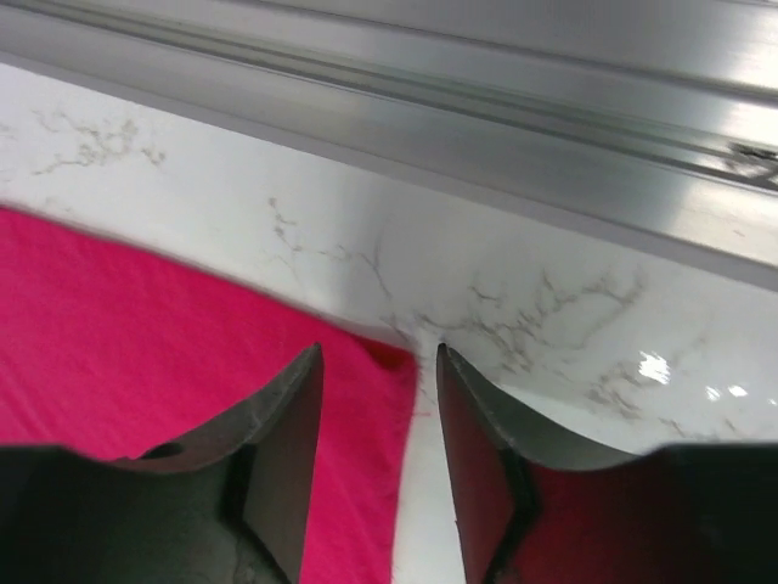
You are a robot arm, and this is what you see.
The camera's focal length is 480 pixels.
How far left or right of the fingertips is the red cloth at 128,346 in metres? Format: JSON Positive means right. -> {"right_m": -0.125}
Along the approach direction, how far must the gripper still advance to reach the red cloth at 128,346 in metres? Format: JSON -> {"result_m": 0.051}
